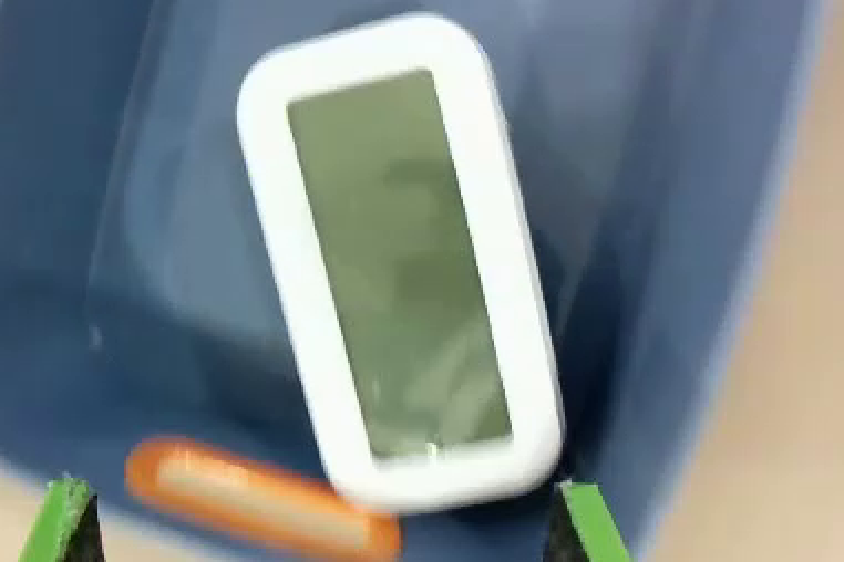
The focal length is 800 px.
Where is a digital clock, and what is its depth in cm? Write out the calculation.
Location: (402, 255)
Endpoints: (349, 29), (461, 505)
Apparent span = √((461 − 349)² + (505 − 29)²) = 489 px
Real span ≈ 13.7 cm
Distance from the camera = focal length × real span ÷ apparent span = 800 × 13.7 ÷ 489 = 22.4 cm
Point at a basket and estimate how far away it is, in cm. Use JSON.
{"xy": [712, 133], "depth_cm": 20.6}
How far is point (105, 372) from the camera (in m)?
0.285
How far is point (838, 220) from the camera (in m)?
0.238
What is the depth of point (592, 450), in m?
0.239
